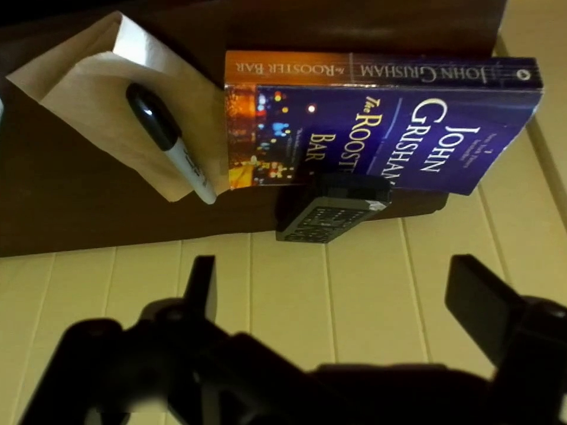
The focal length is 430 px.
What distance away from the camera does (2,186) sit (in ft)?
1.214

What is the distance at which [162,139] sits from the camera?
11.65 inches

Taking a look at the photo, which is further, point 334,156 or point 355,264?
point 355,264

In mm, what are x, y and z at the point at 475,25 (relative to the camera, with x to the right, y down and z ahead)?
(108, -106, 255)

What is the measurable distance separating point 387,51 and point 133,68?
15.4 cm

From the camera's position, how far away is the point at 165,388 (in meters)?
0.113

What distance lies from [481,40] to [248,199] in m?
0.220

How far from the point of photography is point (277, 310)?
0.434 meters

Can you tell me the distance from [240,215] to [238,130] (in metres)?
0.165

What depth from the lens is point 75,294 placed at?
18.73 inches

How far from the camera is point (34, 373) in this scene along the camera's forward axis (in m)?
0.437

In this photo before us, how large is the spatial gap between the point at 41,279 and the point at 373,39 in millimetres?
447

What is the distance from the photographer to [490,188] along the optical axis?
470 millimetres

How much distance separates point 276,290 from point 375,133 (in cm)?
21.8

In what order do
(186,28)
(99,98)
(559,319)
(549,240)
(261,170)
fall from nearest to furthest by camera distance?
(559,319) → (186,28) → (99,98) → (261,170) → (549,240)

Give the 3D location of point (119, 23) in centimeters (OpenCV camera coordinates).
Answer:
(-9.1, -10.5, 23.6)

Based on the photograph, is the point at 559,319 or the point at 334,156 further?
the point at 334,156

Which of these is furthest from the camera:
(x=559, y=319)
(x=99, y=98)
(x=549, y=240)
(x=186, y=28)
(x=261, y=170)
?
(x=549, y=240)

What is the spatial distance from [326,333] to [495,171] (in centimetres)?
25.1

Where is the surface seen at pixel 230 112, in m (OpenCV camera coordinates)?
(-0.033, -0.061, 0.261)

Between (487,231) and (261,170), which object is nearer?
(261,170)

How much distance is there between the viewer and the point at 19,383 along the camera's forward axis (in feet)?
1.419

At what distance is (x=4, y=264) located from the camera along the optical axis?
50.7 cm
